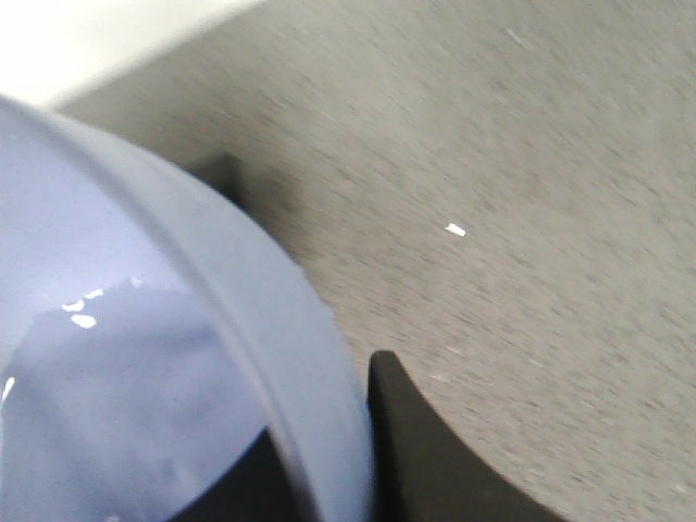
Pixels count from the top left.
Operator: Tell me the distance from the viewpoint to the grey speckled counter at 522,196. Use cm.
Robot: approx. 31.6 centimetres
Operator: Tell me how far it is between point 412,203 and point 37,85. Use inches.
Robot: approx. 12.3 inches
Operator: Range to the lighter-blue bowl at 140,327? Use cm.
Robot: approx. 16.2 centimetres
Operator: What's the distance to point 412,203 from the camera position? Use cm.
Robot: approx. 33.6 centimetres
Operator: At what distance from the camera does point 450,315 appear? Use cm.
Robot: approx. 31.2 centimetres
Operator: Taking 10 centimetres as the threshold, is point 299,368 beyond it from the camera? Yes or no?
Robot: no
